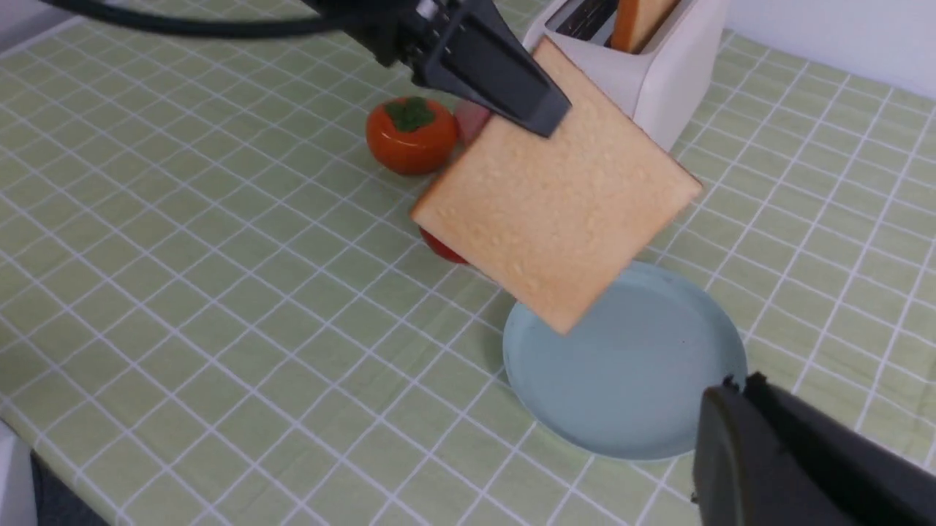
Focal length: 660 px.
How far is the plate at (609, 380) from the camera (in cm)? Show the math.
Physical size ≈ 18.2 cm
Edges: (524, 405), (737, 330)
Apparent size = √((737 − 524)² + (405 − 330)²) = 226 px
Distance = focal length × physical size ÷ apparent size = 660 × 18.2 ÷ 226 = 53.2 cm
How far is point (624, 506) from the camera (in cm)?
45.8
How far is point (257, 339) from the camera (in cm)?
56.0
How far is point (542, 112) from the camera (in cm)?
34.6
